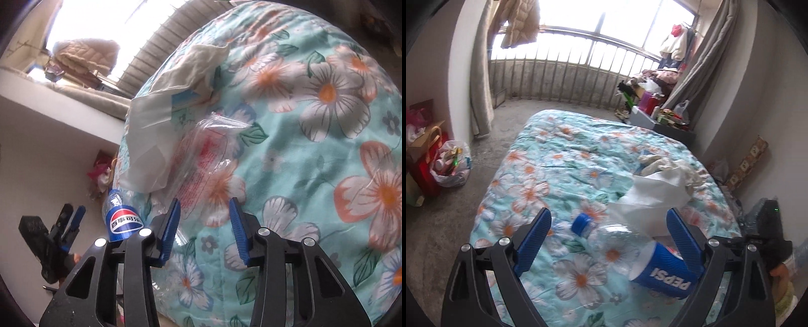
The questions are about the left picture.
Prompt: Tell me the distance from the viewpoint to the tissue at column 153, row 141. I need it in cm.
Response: Approximately 16.9 cm.

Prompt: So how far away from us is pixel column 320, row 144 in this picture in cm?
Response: It's roughly 7.3 cm from the lens.

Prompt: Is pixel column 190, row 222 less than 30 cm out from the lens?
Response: yes

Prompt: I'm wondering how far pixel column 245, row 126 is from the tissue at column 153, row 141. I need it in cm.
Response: Estimated: 10.5 cm.

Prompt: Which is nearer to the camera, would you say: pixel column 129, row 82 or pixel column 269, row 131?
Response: I'd say pixel column 269, row 131.

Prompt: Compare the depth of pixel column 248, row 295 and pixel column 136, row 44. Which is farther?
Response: The farther one is pixel column 136, row 44.

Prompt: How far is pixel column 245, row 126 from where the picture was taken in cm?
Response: Somewhere near 11.6 cm.

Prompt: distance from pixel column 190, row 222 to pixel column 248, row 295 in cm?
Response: It comes to 7.8 cm.

